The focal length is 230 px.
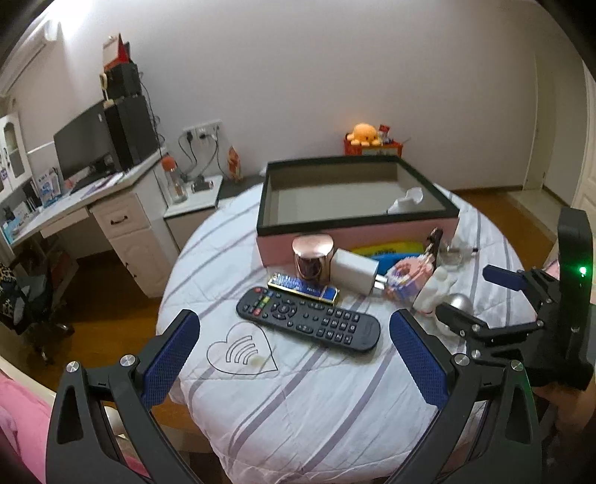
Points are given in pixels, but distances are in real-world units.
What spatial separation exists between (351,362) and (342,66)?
1.441 meters

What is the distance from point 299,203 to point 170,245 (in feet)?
3.094

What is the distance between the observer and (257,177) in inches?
52.16

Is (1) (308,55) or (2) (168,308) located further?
(1) (308,55)

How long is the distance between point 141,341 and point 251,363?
1150mm

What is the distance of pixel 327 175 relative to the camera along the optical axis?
447 millimetres

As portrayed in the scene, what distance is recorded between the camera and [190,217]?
3.516 ft

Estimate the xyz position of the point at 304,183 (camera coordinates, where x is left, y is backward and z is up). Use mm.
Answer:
(-25, -453, 123)

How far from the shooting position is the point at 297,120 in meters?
1.209

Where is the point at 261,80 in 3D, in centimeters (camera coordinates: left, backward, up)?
(16.6, -103.0, 91.4)

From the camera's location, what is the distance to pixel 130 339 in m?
0.954

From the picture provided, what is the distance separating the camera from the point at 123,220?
0.845 meters

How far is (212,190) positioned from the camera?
1.167 meters

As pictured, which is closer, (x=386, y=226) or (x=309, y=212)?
(x=386, y=226)

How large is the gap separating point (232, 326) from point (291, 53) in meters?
1.359

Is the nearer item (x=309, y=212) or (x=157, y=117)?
(x=309, y=212)

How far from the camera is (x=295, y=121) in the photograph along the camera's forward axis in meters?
1.213
